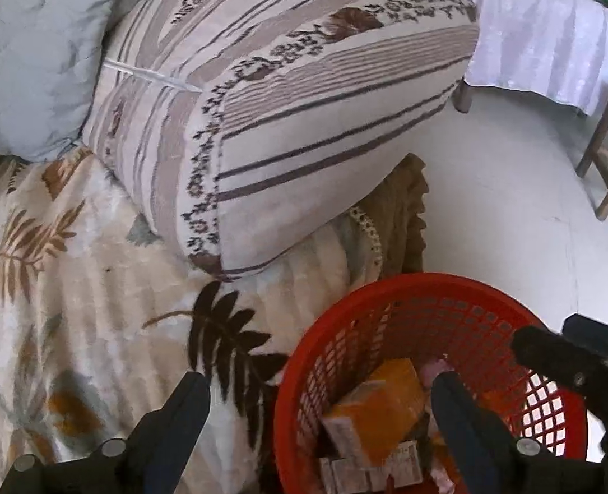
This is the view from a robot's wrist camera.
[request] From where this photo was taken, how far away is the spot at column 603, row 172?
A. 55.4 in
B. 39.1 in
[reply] B. 39.1 in
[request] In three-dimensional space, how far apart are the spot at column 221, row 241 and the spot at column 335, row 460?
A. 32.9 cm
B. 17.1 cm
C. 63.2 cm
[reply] B. 17.1 cm
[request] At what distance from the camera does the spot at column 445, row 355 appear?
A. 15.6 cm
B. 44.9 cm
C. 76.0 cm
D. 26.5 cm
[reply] D. 26.5 cm
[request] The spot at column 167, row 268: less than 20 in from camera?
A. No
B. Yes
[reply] B. Yes
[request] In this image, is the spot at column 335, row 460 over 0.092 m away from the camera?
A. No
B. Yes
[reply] B. Yes
